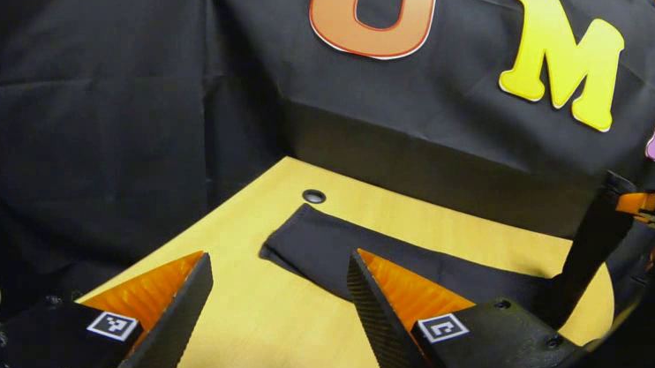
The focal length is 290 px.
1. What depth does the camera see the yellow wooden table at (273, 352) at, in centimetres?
30.9
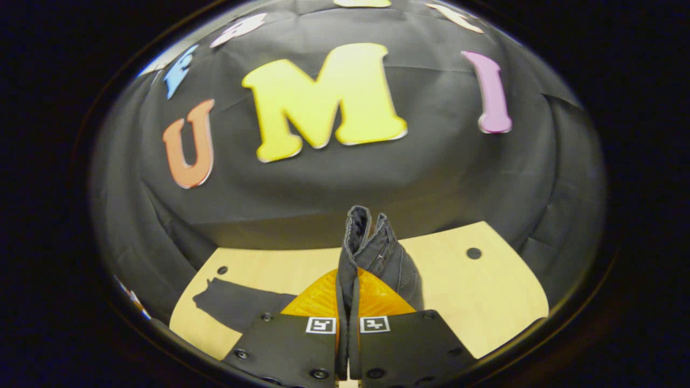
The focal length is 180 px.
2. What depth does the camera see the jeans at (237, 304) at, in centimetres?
31.6
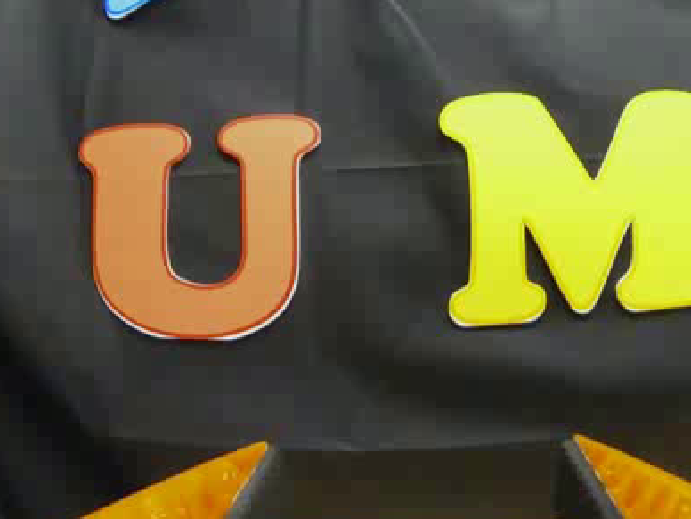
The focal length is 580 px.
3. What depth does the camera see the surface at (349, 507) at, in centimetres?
70.3
